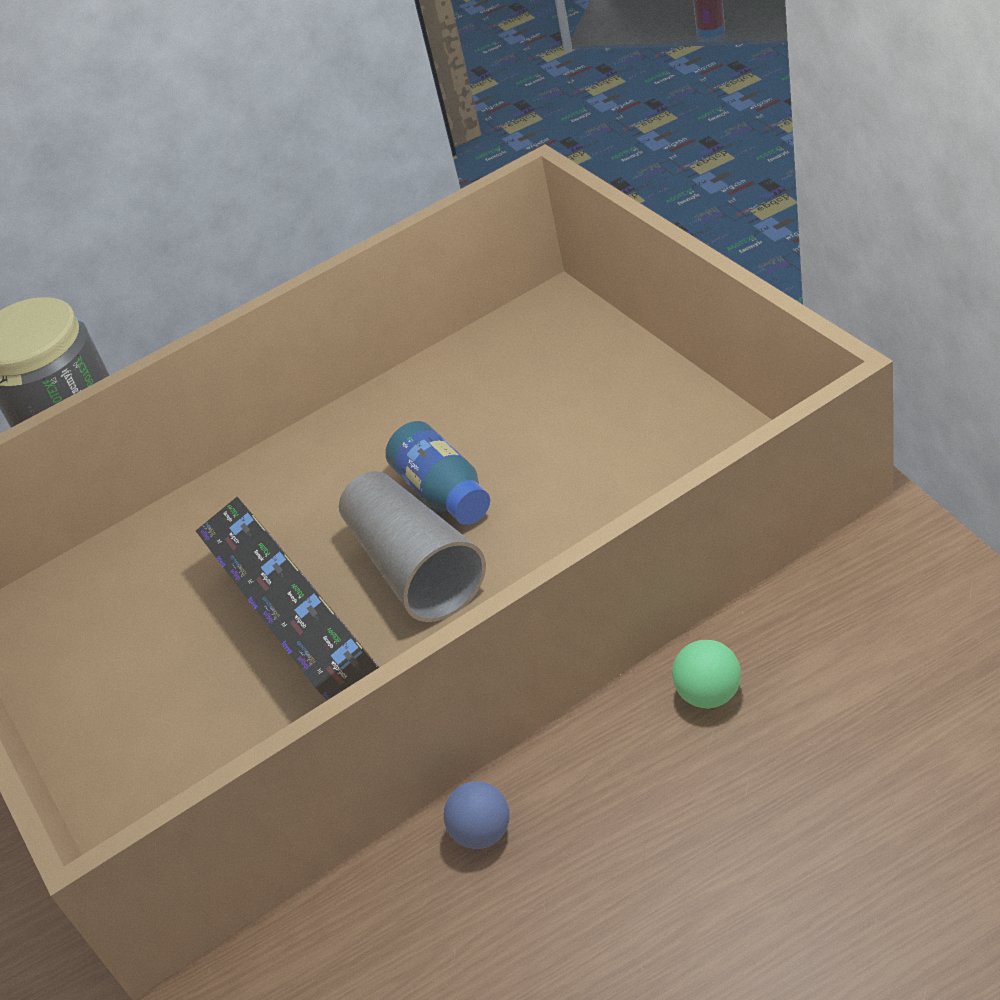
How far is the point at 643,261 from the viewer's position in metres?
1.141

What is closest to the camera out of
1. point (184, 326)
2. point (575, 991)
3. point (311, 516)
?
point (575, 991)

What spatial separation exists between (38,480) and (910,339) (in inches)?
34.37

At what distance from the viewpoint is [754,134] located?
2.506 metres

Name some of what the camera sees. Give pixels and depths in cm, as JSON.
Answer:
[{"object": "box", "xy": [286, 600], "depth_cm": 98.8}, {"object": "ball", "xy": [706, 674], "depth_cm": 89.7}]

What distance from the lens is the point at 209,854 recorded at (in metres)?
0.827

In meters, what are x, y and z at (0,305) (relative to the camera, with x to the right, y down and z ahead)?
(-0.525, -0.205, 1.537)

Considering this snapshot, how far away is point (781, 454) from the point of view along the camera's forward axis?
929mm

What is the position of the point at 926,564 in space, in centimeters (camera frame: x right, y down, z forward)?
(28.4, 4.3, 97.4)

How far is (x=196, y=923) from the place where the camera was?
0.853 metres

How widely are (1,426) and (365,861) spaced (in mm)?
915

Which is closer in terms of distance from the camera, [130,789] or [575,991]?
[575,991]

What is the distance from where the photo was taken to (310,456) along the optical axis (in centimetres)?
116.8

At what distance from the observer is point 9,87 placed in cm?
141.3

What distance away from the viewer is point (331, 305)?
3.807ft

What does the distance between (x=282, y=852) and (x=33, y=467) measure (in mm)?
391

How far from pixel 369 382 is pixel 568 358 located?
0.168m
